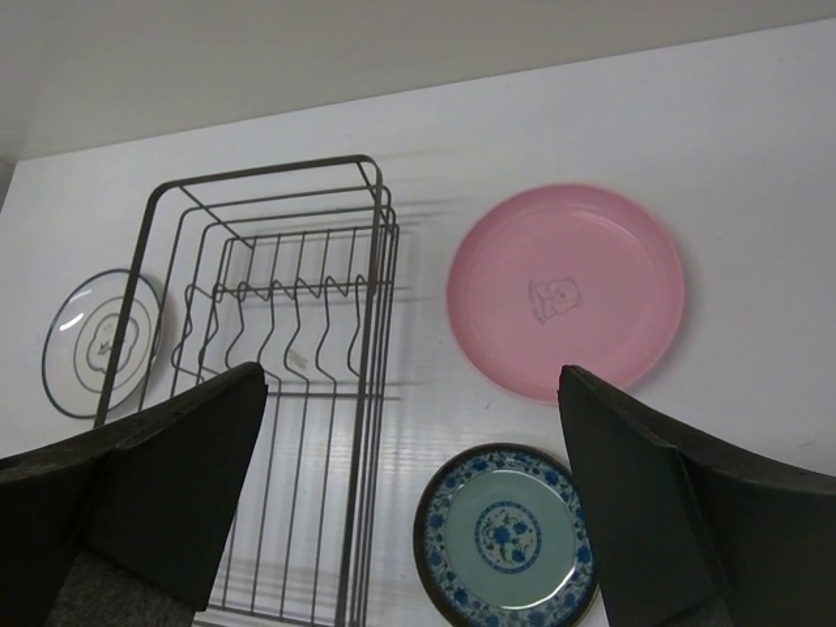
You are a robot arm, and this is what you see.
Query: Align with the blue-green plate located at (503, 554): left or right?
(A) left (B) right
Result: (B)
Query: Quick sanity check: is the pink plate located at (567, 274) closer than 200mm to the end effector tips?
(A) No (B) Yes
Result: (A)
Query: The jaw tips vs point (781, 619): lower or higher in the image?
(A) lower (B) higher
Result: (B)
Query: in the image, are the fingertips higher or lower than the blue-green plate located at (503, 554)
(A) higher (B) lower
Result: (A)
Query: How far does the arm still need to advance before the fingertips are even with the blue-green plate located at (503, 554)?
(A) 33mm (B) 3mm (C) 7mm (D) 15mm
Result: (A)
